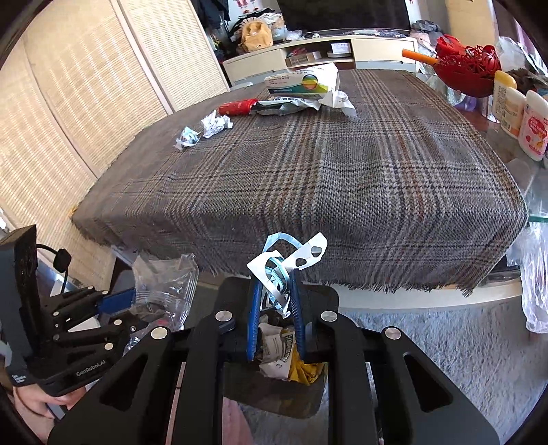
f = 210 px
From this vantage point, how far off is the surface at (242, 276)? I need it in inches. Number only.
13.0
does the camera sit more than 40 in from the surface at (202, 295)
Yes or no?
no
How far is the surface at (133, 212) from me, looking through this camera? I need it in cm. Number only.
27.5
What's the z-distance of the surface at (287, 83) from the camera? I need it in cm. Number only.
30.7
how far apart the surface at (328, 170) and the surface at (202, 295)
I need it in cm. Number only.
54.8
